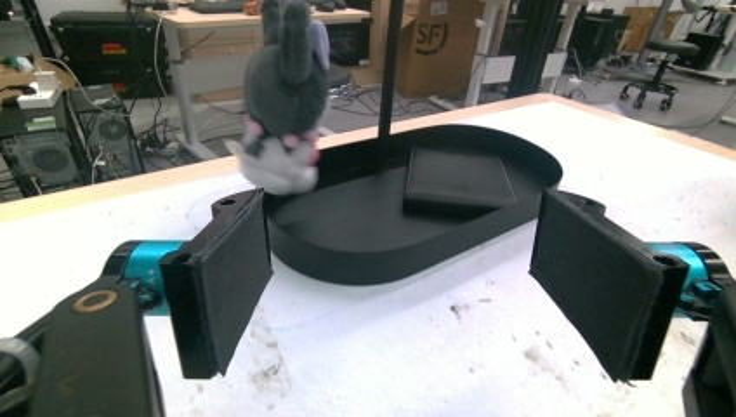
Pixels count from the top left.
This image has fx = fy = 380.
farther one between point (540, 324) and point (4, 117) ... Point (4, 117).
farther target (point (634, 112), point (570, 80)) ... Point (570, 80).
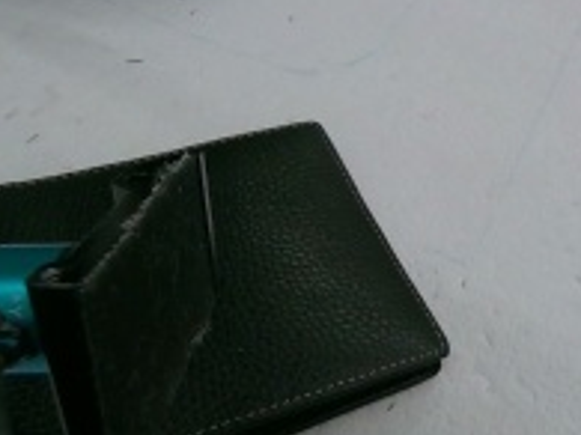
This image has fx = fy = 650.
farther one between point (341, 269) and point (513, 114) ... Point (513, 114).
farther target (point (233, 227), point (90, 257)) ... Point (233, 227).
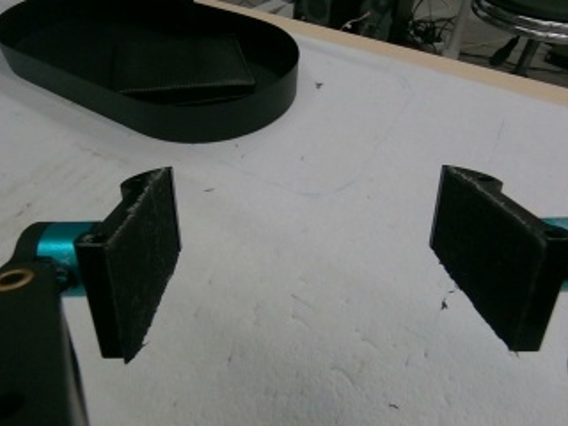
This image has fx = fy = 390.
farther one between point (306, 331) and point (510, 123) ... Point (510, 123).
